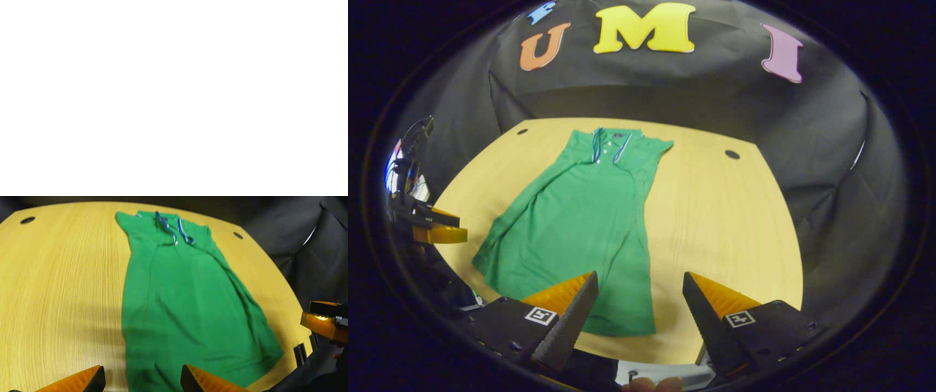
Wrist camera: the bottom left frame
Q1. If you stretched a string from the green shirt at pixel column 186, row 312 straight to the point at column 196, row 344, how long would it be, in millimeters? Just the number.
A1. 63

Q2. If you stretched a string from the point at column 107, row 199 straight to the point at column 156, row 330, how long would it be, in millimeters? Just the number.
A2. 513

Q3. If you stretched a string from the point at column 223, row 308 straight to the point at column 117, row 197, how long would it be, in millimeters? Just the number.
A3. 520

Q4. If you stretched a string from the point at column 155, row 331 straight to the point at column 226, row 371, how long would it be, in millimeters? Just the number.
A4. 156

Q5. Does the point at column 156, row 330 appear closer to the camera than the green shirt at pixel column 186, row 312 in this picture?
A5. Yes

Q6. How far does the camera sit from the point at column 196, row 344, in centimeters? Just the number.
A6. 22.2

